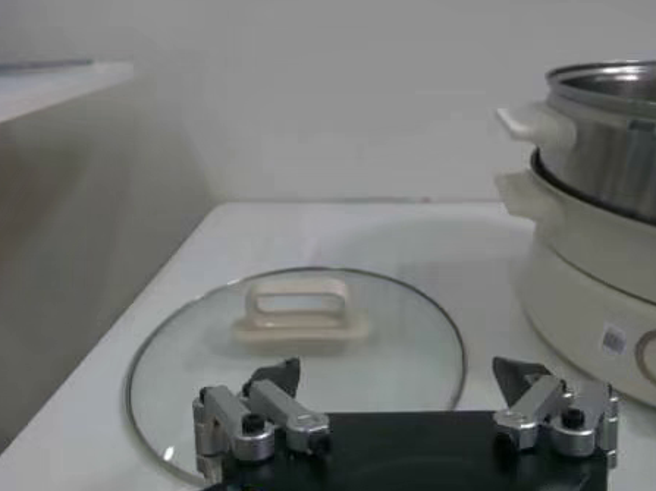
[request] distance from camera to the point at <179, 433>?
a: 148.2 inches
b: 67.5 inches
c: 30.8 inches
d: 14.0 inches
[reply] d
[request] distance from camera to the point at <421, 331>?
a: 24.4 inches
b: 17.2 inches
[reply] b
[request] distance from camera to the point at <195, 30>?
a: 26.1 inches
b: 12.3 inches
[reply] a
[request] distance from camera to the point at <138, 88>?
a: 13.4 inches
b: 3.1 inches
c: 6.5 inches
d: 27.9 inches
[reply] d
